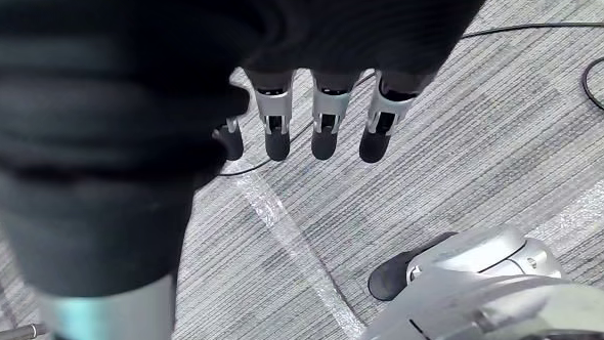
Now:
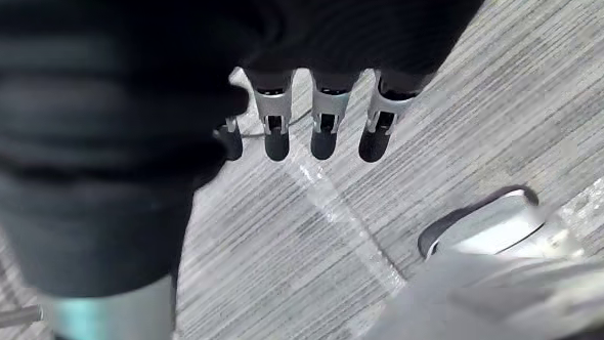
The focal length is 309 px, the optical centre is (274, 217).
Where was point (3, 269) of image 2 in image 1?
[2, 288]
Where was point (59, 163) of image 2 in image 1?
on the gripper
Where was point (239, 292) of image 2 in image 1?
[210, 319]
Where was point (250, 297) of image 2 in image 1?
[219, 324]
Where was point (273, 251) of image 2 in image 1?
[241, 283]
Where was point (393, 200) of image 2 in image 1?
[348, 240]
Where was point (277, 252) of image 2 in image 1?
[245, 284]
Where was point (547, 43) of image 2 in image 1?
[490, 99]
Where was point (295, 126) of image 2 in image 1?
[262, 167]
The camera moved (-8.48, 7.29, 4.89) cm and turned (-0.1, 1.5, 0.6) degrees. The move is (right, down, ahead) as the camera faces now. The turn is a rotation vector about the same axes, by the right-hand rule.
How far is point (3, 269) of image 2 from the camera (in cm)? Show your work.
In image 1: (2, 288)
Lens distortion: small
Without the rotation = (2, 288) rotated by (0.1, -1.5, -0.6) degrees = (-12, 292)
Shift in y = 292 - 269 = 23 px
Pixels from centre = 292 - 217 = 75 px
Depth = (focal length · move down - pixels from centre · move ahead) / shift = (309 · 7.29 - 75 · 4.89) / 23 = (2252.61 - 366.75) / 23 = 1885.86 / 23 = 82.0 cm
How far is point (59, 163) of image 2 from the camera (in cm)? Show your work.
In image 1: it moves with the camera, so can't triangulate
Depth by eye ≈ 4.8 cm
